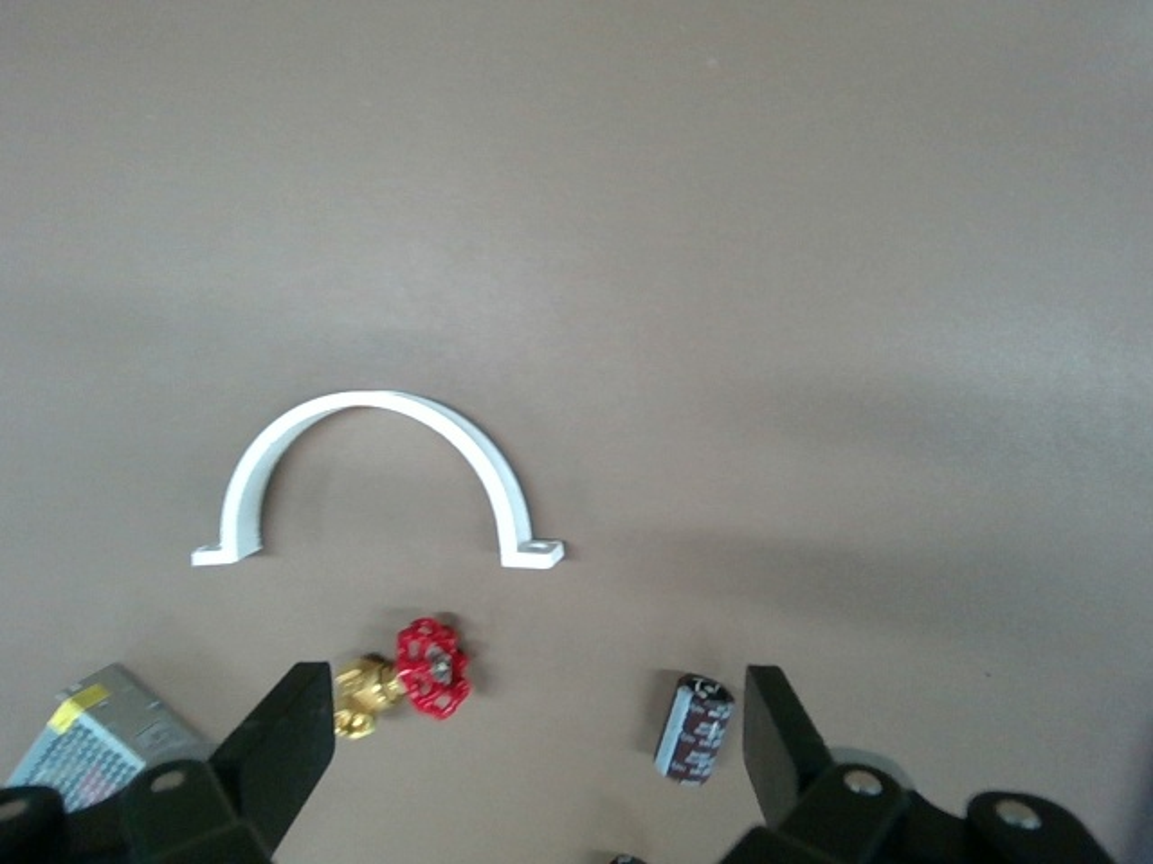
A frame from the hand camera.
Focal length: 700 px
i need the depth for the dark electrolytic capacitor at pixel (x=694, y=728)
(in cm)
Roughly 34.6 cm.

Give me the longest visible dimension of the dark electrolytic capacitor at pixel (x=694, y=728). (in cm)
Best guess, 5.2 cm.

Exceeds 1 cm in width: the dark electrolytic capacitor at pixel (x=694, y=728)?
Yes

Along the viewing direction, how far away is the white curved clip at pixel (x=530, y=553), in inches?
13.9 in from the camera.

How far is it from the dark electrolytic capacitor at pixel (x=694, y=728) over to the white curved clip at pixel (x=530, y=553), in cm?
roughly 11.9 cm

